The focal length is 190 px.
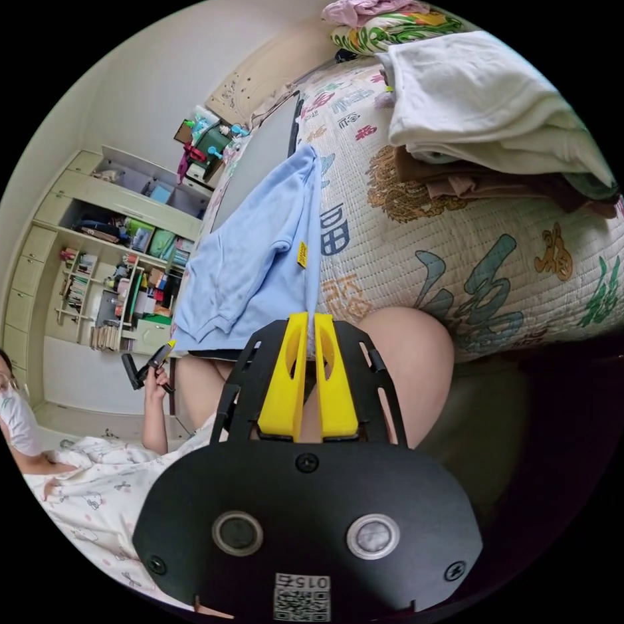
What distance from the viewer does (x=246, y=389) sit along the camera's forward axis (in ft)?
0.231

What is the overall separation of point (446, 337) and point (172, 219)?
3167mm

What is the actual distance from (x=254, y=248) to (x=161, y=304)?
274.8cm

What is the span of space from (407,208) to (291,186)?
24.4cm

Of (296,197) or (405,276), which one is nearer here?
(405,276)

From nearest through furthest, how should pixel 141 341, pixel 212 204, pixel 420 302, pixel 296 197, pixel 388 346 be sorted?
1. pixel 388 346
2. pixel 420 302
3. pixel 296 197
4. pixel 212 204
5. pixel 141 341

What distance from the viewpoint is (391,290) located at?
0.199 m

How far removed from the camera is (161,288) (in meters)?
1.992

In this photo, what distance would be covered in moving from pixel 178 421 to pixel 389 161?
3.276 meters

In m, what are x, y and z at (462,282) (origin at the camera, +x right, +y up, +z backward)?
(0.150, 0.030, -0.151)

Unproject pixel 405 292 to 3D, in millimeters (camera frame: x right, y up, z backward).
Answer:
(102, 22, -192)

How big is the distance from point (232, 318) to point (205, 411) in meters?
0.342

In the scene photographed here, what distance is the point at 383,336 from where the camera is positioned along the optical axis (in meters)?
0.158

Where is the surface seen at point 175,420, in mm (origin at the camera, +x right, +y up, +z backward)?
(-2033, -1597, -2047)

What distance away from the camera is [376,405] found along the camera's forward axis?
6.4cm

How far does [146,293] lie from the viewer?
199.2 centimetres

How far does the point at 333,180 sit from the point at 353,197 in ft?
0.237

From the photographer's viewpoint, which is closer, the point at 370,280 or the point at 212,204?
the point at 370,280

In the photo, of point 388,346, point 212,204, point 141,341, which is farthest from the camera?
point 141,341

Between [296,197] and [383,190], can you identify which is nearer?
[383,190]

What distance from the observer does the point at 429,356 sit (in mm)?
138

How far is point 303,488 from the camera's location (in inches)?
1.43

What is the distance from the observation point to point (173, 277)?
201.6 centimetres
